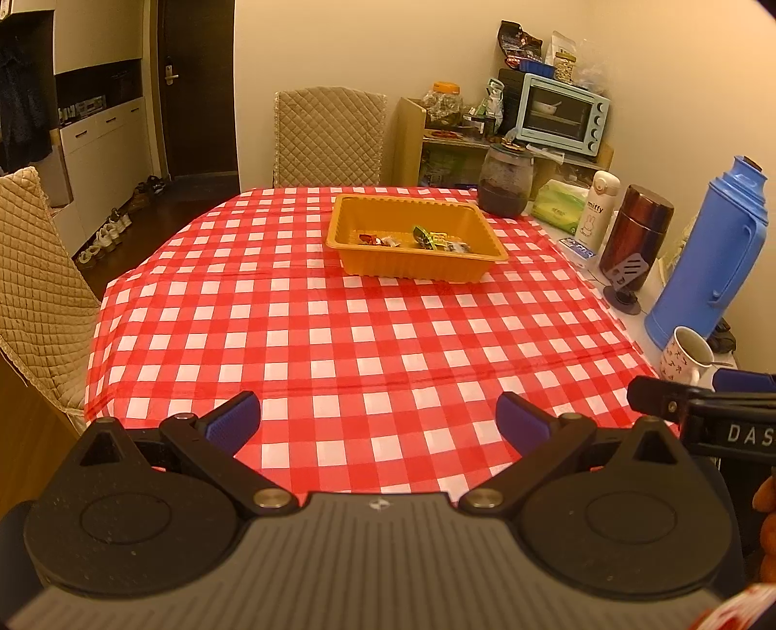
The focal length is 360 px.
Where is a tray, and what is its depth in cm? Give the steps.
Location: (417, 269)
Endpoints: (328, 232), (502, 245)
Size in the image = √((502 - 328)² + (245 - 232)²) = 174 px
Physical size ≈ 27.5 cm
Distance = focal length · physical size / size in the image = 360 · 27.5 / 174 = 56.9 cm
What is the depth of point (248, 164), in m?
1.517
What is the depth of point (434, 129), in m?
1.327
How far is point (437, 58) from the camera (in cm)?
130.7
